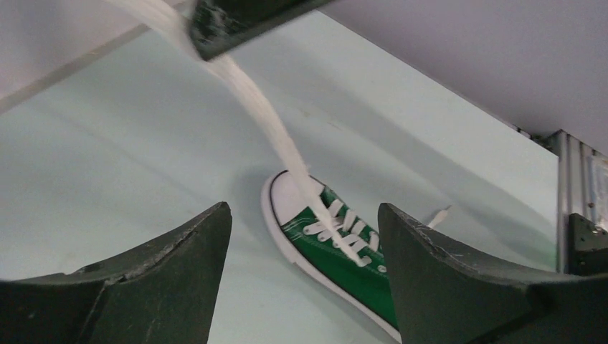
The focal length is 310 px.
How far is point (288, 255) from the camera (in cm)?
33.7
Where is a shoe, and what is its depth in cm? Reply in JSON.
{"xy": [302, 238], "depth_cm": 33.0}
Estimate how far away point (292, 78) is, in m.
0.50
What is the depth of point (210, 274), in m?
0.12
